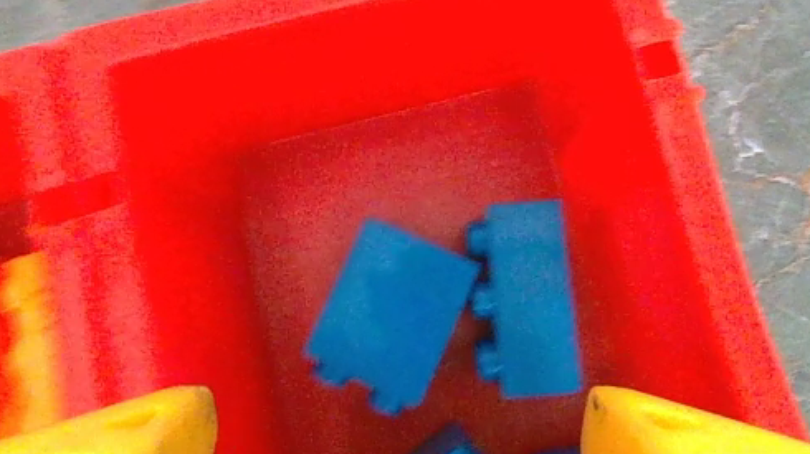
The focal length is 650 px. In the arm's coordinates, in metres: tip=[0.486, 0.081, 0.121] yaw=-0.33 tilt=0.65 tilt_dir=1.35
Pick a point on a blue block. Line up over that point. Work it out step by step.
Blue block: pixel (382, 331)
Going straight down, the gripper lands at: (424, 371)
Offset right in the picture: about -0.010 m
Offset up in the picture: about 0.009 m
Picture right, in the arm's axes = (cos(yaw), sin(yaw)) = (cos(-0.33), sin(-0.33)) = (0.946, -0.324)
Picture up, in the arm's axes = (-sin(yaw), cos(yaw)) = (0.324, 0.946)
Move = offset right * picture right + offset up * picture up = -0.010 * (0.946, -0.324) + 0.009 * (0.324, 0.946) = (-0.007, 0.012) m
Goal = tip + move = (0.486, 0.081) + (-0.007, 0.012) = (0.479, 0.093) m
Distance to move = sqrt((-0.007)^2 + 0.012^2) = 0.014 m
Lined up to begin with (within 0.02 m)? 0.014 < 0.02, so yes
